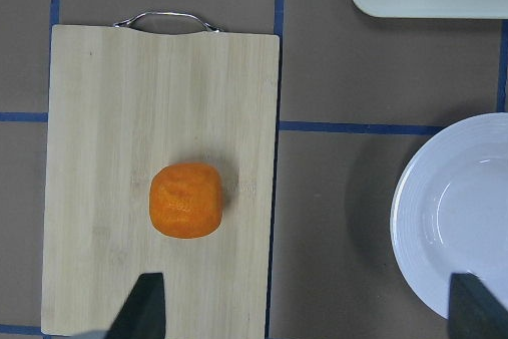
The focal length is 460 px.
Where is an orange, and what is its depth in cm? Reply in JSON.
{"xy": [184, 197], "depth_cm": 43.6}
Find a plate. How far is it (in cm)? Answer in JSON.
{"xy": [485, 207], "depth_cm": 49.6}
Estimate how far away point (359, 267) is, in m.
0.508
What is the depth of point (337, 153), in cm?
50.3
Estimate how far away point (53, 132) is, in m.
0.501
